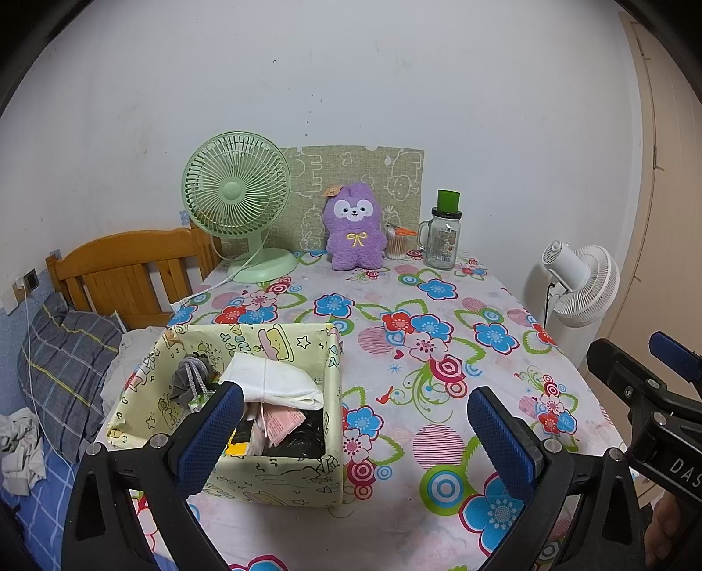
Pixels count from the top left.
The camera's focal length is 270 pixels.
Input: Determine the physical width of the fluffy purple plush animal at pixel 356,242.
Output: around 12.1 cm
